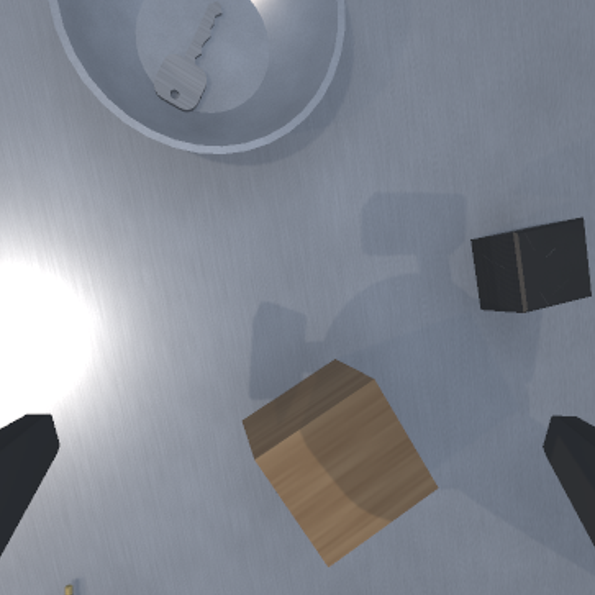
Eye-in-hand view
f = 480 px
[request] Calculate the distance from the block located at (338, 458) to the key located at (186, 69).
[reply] 18.1 cm
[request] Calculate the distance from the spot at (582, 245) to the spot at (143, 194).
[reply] 21.1 cm
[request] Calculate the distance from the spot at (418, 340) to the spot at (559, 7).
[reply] 19.2 cm
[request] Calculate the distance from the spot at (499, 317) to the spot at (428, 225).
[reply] 6.7 cm
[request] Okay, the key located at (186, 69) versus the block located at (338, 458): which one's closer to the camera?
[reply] The block
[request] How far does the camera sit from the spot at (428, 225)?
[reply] 26.0 cm
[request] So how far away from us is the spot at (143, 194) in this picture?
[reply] 23.1 cm
